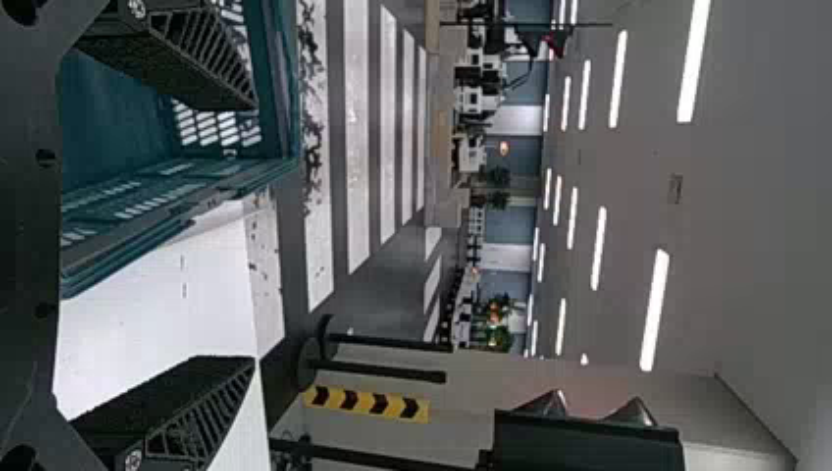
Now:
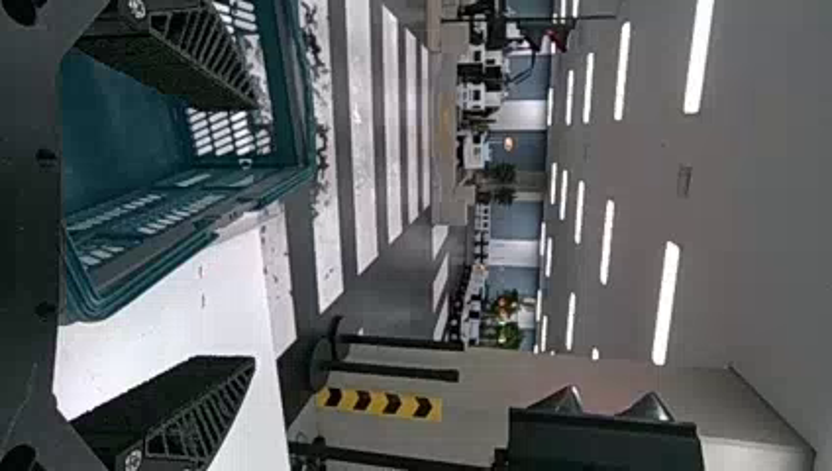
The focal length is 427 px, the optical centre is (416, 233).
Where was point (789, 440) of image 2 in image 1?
[771, 448]
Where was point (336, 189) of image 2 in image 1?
[329, 188]
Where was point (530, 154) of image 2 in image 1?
[525, 159]
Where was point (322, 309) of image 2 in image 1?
[312, 307]
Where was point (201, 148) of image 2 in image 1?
[185, 138]
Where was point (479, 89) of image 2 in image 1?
[476, 92]
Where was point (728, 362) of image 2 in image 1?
[715, 370]
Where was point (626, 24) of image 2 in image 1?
[623, 32]
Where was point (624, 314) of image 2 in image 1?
[614, 321]
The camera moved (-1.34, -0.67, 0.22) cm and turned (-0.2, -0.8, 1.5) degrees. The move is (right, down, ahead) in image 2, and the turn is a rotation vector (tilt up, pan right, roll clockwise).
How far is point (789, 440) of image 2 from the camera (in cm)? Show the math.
In image 1: (771, 448)
Lens distortion: small
With the camera's turn undone = (771, 448) rotated by (0.2, 0.8, -1.5) degrees = (786, 439)
Disparity in x = 786 - 789 = -3 px, too small to triangulate
Depth: about 219.0 cm
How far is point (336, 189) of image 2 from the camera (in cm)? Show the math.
In image 1: (329, 188)
Lens distortion: small
With the camera's turn undone = (329, 188) rotated by (0.2, 0.8, -1.5) degrees = (334, 189)
Disparity in x = 334 - 336 = -2 px, too small to triangulate
Depth: about 289.7 cm
